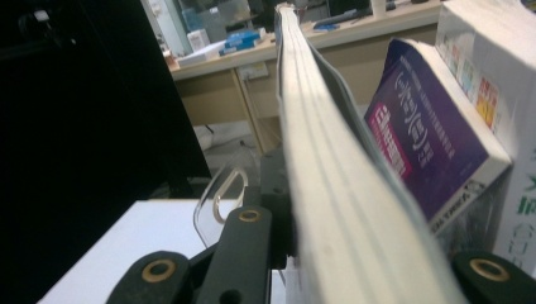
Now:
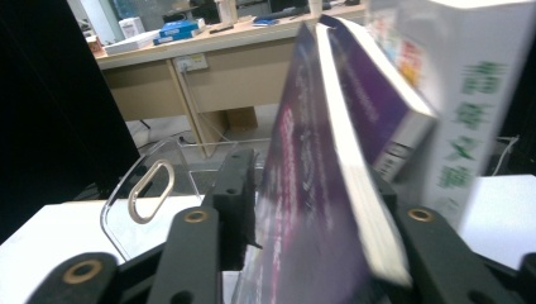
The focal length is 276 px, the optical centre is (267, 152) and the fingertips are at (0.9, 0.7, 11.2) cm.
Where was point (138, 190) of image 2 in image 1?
[220, 195]
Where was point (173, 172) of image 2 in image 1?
[247, 179]
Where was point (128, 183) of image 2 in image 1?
[212, 188]
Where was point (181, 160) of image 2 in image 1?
[252, 167]
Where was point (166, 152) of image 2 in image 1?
[241, 161]
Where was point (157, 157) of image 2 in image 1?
[234, 165]
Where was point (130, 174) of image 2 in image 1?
[214, 180]
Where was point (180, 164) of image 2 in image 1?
[252, 171]
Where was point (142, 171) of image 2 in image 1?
[223, 178]
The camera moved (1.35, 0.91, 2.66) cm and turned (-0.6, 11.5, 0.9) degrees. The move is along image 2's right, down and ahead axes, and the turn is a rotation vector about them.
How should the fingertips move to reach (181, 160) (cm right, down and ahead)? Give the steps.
Same point in image 1: (252, 167)
Lens distortion: small, but the parallax is too slight for a reliable depth
Depth: about 34.4 cm
Right of the camera = (x - centre x) * depth / focal length = (181 - 267) * 34.4 / 276 = -10.7 cm
Down from the camera = (y - centre y) * depth / focal length = (160 - 152) * 34.4 / 276 = 1.0 cm
From the fingertips = (right, down, depth) - fingertips = (-10.7, 1.0, 34.4) - (0.9, 0.7, 11.2) = (-11.6, 0.3, 23.2) cm
If I closed now, would that point be between the fingertips? no
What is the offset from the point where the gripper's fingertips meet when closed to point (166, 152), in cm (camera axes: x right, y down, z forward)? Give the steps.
Same point in image 1: (241, 161)
Lens distortion: small, but the parallax is too slight for a reliable depth
Depth: about 32.0 cm
Right of the camera = (x - centre x) * depth / focal length = (166 - 267) * 32.0 / 276 = -11.7 cm
Down from the camera = (y - centre y) * depth / focal length = (152 - 152) * 32.0 / 276 = 0.0 cm
From the fingertips = (right, down, depth) - fingertips = (-11.7, 0.0, 32.0) - (0.9, 0.7, 11.2) = (-12.6, -0.7, 20.8) cm
If I closed now, would that point be between the fingertips? no
